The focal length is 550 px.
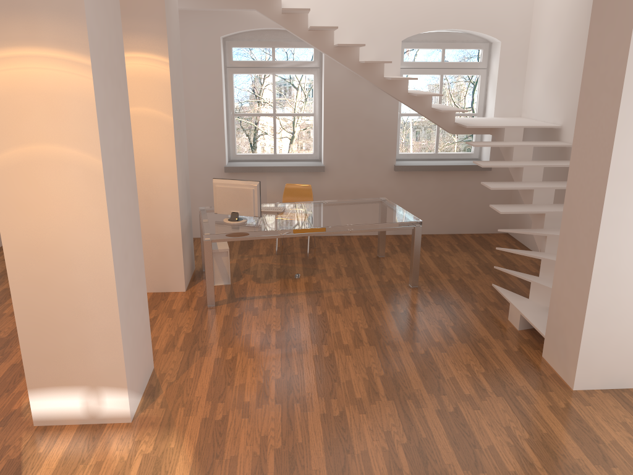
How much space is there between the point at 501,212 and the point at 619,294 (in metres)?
1.66

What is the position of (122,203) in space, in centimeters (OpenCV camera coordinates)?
(-125, -22, 352)

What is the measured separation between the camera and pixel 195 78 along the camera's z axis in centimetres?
698

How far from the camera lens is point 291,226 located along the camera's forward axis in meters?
5.46

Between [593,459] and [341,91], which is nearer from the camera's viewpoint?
[593,459]

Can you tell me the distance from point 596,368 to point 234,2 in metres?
5.11

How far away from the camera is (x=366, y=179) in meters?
7.51

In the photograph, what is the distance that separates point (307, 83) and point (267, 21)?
2.33 m

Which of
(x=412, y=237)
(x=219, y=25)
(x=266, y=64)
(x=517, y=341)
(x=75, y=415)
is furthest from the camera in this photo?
(x=266, y=64)

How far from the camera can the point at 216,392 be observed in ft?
13.1

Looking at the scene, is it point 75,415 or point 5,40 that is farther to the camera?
point 75,415

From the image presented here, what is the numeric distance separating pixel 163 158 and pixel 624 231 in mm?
4001

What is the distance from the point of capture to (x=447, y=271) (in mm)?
6399

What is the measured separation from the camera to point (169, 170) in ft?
17.7

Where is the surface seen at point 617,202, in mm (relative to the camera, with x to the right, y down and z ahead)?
(1995, -231, 3629)

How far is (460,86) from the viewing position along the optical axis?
9286 mm

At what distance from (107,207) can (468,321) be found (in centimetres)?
340

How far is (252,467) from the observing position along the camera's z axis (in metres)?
3.25

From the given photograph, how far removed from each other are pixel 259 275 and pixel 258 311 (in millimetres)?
959

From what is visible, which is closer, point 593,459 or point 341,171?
point 593,459

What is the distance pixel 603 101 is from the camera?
3.62 metres

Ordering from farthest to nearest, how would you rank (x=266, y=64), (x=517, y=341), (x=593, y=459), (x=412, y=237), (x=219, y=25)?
(x=266, y=64)
(x=219, y=25)
(x=412, y=237)
(x=517, y=341)
(x=593, y=459)

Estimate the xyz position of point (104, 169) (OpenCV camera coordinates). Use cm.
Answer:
(-123, -39, 318)
